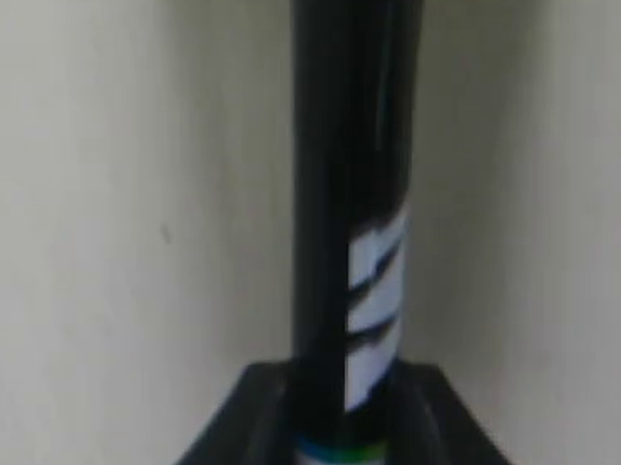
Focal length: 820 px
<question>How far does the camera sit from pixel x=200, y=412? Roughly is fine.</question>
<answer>6 inches</answer>
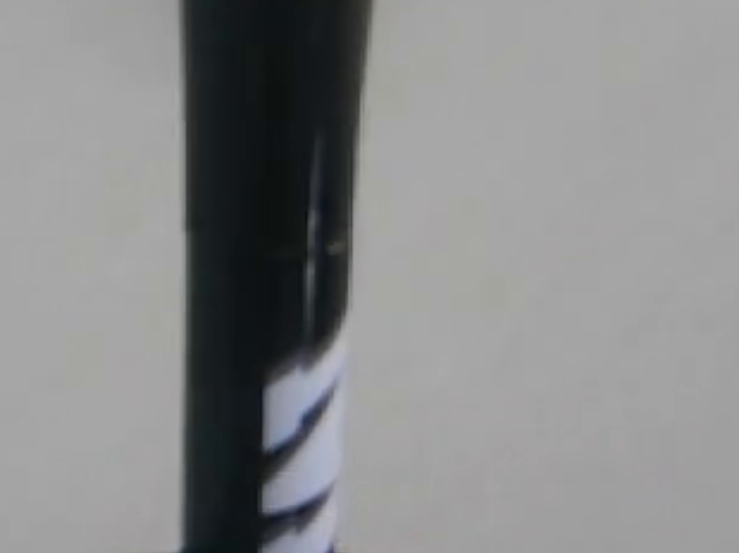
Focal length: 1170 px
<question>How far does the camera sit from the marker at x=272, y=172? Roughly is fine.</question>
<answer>3 inches</answer>
